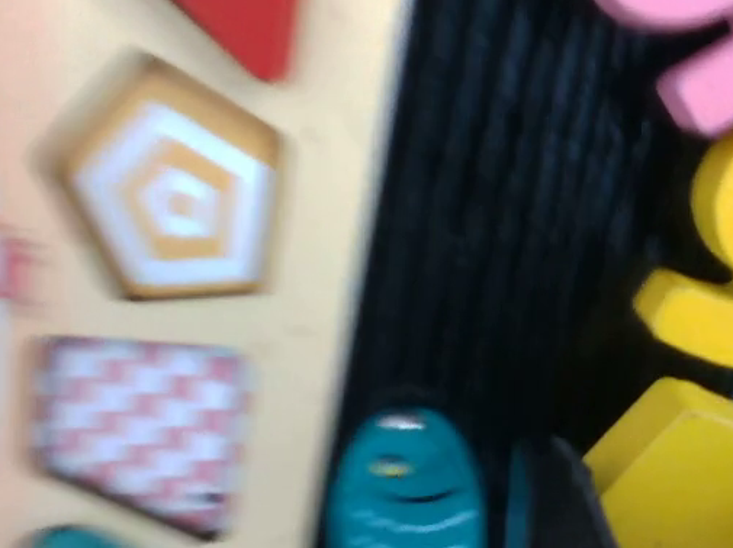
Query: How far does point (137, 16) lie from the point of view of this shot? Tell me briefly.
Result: Estimated at 4.2 inches.
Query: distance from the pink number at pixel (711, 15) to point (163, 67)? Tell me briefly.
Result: Somewhere around 2.6 inches.
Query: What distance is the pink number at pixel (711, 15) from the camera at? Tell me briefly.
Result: Around 4.1 inches.
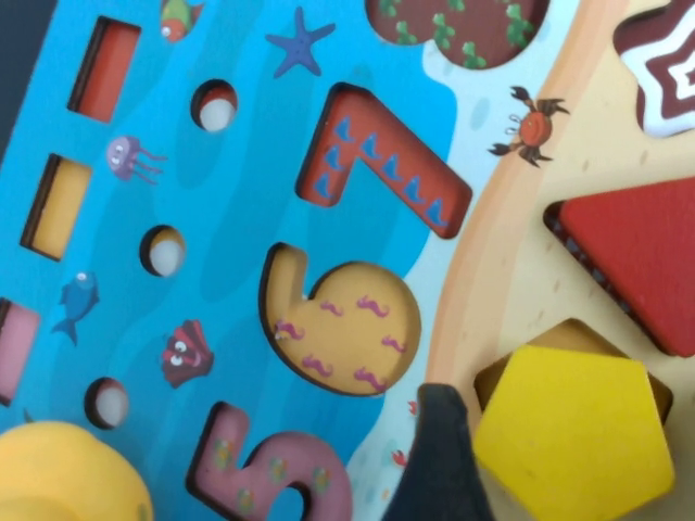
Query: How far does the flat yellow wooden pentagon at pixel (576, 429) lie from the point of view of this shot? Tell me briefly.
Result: Estimated at 4.1 inches.
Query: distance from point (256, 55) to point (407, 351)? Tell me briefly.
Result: Somewhere around 2.7 inches.
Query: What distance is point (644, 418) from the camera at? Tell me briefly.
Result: Around 4.0 inches.
